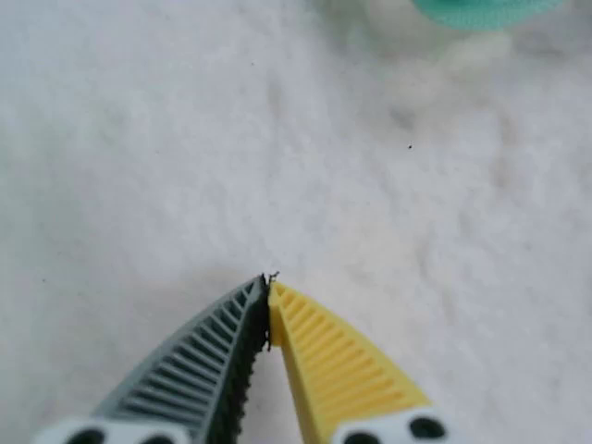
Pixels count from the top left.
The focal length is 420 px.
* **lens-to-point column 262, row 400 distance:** 0.139m
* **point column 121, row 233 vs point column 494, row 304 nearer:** Point column 494, row 304
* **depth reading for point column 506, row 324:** 0.132m
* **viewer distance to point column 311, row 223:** 0.144m
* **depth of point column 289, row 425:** 0.137m
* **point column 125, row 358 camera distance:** 0.147m
